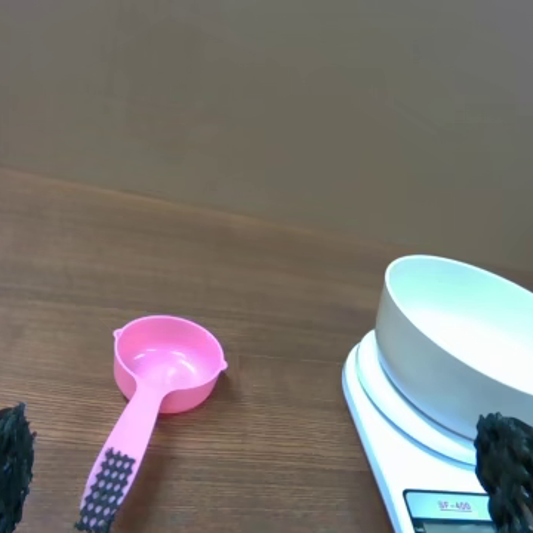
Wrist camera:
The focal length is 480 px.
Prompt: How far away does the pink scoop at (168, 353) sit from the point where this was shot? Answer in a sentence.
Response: The camera's distance to the pink scoop at (168, 353) comes out to 34.8 cm.

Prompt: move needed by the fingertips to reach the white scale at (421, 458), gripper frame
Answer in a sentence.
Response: Using the gripper's own axes, the move from the fingertips to the white scale at (421, 458) is 10.2 cm right, 17.8 cm down and 15.6 cm forward.

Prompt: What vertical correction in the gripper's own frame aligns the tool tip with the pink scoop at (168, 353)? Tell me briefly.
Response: Go 13.7 cm down.

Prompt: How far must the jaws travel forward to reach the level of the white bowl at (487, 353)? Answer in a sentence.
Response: The forward distance from the fingertips along the gripper's pointing direction to the white bowl at (487, 353) is 25.8 cm.

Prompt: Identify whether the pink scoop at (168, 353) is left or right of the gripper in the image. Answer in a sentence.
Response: Relative to my fingers, the pink scoop at (168, 353) is on my left.

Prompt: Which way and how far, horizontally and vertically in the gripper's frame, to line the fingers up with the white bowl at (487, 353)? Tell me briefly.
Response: Shift 18.6 cm right and 16.9 cm down.

